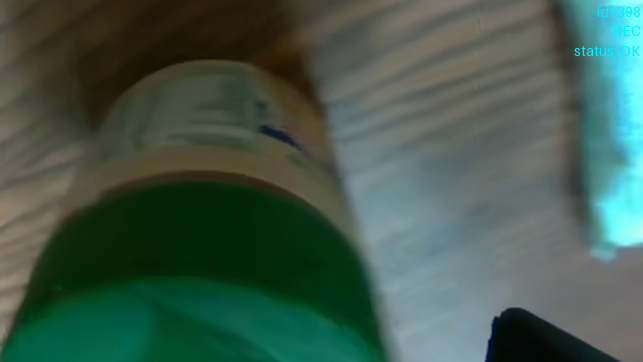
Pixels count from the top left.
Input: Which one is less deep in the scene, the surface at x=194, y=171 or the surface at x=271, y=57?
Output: the surface at x=194, y=171
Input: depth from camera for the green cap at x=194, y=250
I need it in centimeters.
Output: 8.1 centimeters
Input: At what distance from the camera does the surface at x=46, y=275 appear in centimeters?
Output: 8.4 centimeters
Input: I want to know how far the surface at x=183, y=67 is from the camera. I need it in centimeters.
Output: 14.1 centimeters
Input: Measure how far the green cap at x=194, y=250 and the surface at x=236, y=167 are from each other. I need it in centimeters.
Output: 2.2 centimeters
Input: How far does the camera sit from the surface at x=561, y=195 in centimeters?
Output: 18.3 centimeters
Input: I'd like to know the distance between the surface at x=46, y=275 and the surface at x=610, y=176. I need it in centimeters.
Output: 13.9 centimeters
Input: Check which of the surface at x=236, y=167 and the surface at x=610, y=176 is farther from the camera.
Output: the surface at x=610, y=176
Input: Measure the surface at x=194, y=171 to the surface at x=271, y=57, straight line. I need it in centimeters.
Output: 6.1 centimeters
